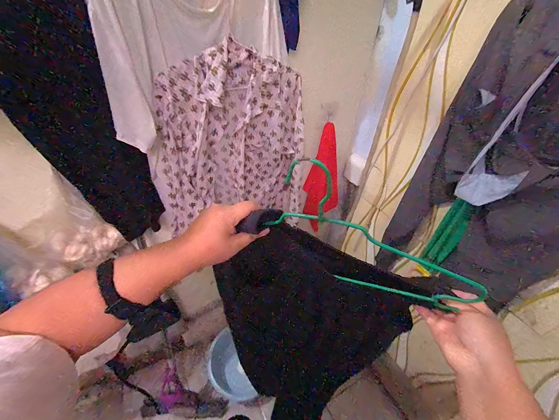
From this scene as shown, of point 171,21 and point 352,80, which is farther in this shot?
point 352,80

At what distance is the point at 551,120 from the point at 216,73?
0.730 metres

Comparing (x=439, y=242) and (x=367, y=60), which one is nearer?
(x=439, y=242)

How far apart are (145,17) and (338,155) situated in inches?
29.71

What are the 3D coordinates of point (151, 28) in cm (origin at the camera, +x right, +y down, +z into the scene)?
(-27.4, -38.9, 52.4)

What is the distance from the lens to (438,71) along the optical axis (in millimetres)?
688

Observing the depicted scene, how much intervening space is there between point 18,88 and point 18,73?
3.3 cm

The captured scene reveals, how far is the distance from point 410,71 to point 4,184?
1100 mm

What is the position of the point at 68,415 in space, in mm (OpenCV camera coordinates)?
(-204, 198, 236)

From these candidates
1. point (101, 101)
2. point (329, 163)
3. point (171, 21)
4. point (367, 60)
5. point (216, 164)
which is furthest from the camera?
point (329, 163)

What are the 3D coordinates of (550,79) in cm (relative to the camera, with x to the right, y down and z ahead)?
(54.3, -26.2, 49.0)

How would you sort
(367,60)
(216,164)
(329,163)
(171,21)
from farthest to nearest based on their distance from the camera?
(329,163)
(367,60)
(216,164)
(171,21)

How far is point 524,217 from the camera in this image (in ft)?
1.870

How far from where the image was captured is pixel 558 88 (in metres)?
0.483

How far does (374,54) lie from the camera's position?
83.2 centimetres

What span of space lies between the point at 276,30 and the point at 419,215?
705mm

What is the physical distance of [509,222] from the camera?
59.6 cm

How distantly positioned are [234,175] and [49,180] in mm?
463

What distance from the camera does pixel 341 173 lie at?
3.478ft

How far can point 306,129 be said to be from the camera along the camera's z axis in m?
0.957

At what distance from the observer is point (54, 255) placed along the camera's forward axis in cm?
65.9

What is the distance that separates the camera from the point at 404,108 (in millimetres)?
799

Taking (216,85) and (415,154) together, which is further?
(415,154)
